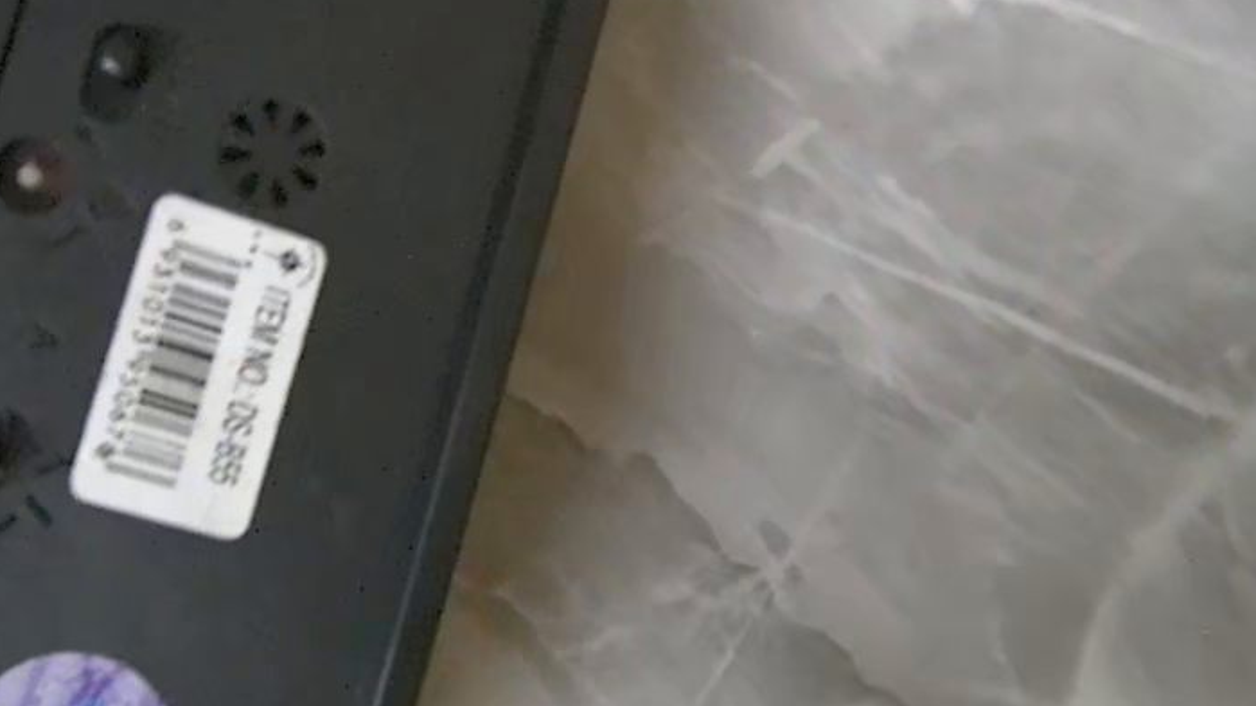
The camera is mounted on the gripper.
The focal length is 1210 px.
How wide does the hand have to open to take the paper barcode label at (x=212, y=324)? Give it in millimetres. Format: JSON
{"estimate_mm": 20}
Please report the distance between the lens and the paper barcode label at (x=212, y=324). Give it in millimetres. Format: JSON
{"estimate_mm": 136}
